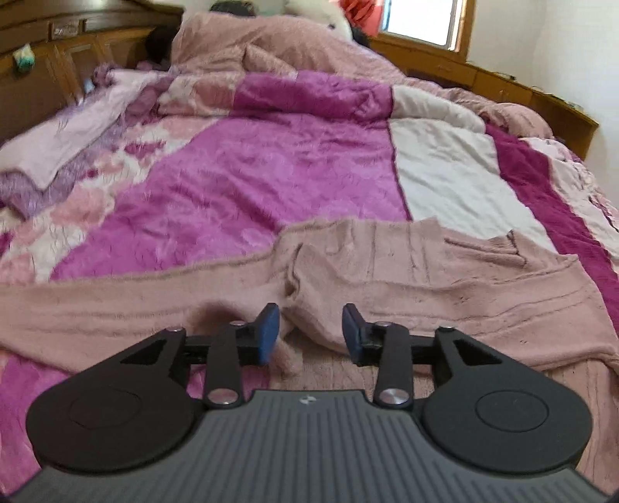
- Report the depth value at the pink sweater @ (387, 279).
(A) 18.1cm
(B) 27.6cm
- B
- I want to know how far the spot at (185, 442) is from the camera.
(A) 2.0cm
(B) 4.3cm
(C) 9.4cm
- B
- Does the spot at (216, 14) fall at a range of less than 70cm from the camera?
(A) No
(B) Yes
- A
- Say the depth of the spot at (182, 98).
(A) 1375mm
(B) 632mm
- B
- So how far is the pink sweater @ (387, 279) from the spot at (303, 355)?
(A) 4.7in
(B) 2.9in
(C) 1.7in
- A
